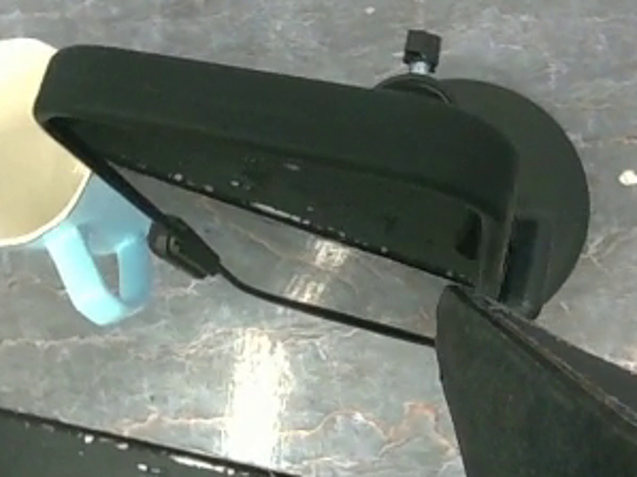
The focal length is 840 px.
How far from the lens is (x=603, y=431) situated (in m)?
0.094

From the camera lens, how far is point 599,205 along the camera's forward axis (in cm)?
36.8

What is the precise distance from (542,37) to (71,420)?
28.6 cm

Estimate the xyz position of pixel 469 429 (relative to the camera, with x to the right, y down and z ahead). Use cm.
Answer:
(2.4, 3.0, 13.8)

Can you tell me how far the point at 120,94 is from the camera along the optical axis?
0.400ft

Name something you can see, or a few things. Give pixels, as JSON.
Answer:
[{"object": "tilted clamp holder", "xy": [278, 162]}]

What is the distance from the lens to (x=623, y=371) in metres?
0.111

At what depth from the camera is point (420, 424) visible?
0.374m

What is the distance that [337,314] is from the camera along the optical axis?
0.382 meters

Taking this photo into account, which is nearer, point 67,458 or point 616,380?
point 616,380

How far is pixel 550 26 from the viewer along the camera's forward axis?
378 mm

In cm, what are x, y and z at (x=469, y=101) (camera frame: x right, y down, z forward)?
(6.5, -6.0, 37.0)

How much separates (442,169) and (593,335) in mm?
275

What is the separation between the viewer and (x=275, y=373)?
0.389 m

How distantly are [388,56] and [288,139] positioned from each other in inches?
11.35

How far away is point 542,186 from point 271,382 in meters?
0.147

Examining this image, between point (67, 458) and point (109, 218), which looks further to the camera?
point (67, 458)
